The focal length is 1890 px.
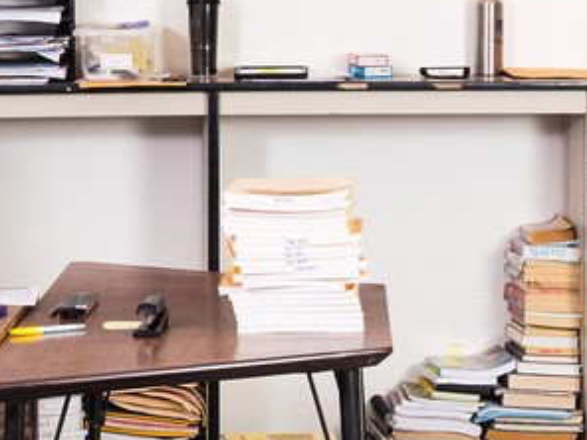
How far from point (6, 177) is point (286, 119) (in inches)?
33.1

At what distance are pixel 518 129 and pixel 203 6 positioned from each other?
1.05m

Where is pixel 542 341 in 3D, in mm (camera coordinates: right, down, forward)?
(695, 342, 5409)

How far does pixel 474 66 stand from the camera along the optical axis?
553 centimetres

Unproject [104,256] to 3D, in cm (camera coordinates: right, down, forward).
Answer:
(-56, 11, 557)

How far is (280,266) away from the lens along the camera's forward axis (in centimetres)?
362

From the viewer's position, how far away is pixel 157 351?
344 cm

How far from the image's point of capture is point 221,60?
216 inches

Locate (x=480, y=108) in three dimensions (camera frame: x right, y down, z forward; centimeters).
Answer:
(52, -31, 530)

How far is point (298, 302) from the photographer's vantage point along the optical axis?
3.63 m

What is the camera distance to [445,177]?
18.6 ft

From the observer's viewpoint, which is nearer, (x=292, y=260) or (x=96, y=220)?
(x=292, y=260)

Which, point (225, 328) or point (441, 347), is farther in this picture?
point (441, 347)

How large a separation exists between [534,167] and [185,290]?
1844 millimetres

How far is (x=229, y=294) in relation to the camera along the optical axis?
377 centimetres

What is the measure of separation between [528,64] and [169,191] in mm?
1112

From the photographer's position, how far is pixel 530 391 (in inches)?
213

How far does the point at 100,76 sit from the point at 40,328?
5.15 ft

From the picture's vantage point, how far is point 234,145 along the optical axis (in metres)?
5.51

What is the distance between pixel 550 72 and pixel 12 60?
1526 mm
